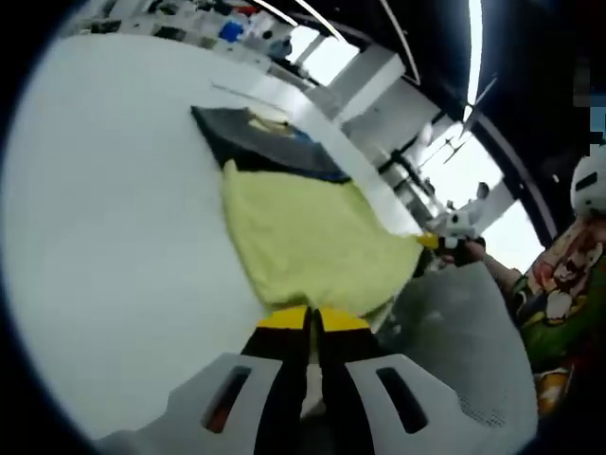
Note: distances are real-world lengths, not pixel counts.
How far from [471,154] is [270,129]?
479.4 centimetres

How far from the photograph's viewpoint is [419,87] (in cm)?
364.0

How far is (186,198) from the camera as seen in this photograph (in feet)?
0.539

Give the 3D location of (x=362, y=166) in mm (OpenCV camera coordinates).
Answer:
(200, -217, 746)

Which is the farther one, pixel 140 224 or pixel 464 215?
pixel 464 215

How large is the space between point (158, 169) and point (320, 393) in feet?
0.854

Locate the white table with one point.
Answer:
(104,218)

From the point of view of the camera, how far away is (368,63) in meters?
3.358

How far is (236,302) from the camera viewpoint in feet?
0.464

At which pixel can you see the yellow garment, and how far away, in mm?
(303, 242), 236 mm

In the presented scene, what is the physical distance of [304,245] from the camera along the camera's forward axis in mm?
234

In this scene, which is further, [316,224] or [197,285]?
[316,224]

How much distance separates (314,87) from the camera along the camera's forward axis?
7.882ft

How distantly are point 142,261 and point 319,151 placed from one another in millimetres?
434

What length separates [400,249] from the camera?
343 mm

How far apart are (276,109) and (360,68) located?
177.87 inches

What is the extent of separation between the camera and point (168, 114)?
0.207 m

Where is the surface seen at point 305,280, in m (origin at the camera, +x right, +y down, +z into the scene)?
(-0.005, 0.058, 0.196)
